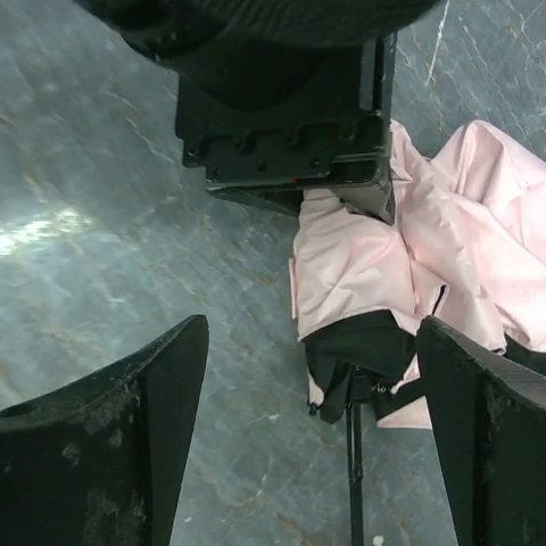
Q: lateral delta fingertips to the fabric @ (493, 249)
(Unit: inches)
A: 3.6 inches to the right.
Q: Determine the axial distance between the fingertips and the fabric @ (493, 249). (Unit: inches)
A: 2.7 inches.
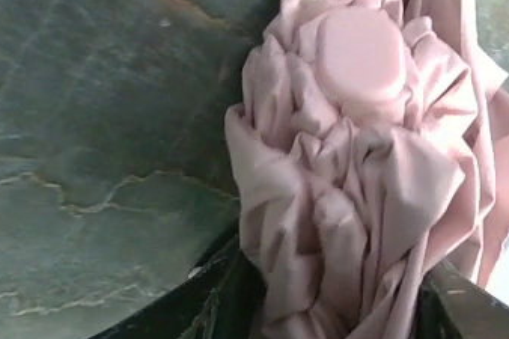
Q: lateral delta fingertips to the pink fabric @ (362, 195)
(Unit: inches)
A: 0.3 inches to the right.
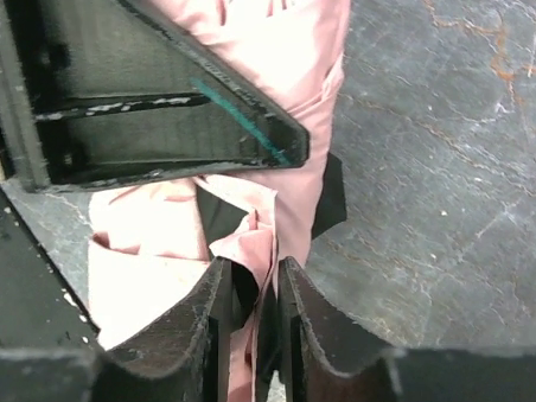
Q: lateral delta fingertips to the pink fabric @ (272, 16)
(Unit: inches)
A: 0.2 inches to the right.
